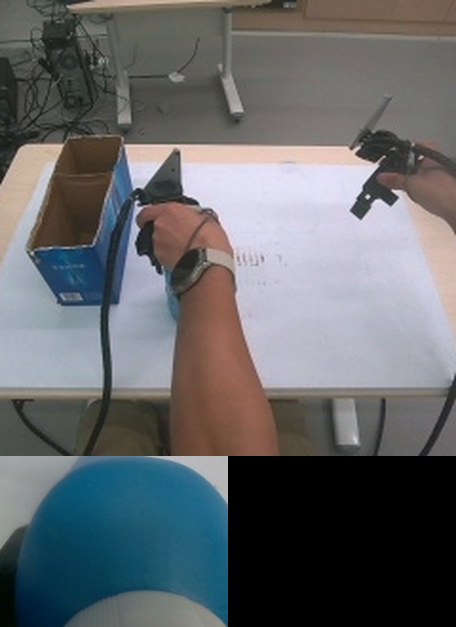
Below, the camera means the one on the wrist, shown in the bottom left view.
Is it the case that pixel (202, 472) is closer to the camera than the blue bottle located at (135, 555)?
no
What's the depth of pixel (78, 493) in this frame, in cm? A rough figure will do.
Somewhere near 7 cm.
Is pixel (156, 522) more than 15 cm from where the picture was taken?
no
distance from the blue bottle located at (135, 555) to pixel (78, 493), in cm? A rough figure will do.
Roughly 2 cm.
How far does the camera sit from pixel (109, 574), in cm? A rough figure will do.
It's about 6 cm away.
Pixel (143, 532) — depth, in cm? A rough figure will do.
7 cm from the camera.
